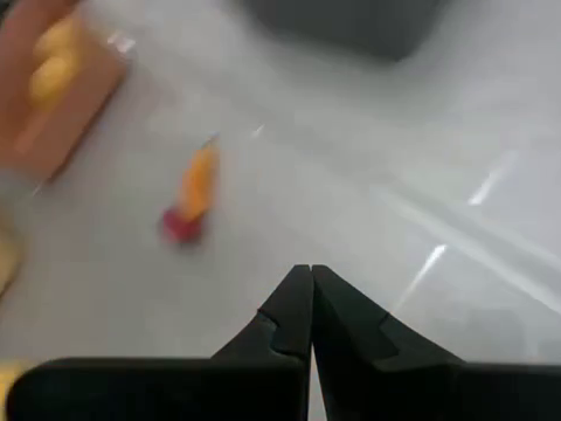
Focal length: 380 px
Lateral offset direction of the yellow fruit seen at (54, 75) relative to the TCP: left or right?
left

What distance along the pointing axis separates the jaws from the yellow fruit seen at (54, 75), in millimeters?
approximately 329 millimeters

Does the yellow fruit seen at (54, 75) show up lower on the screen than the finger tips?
no

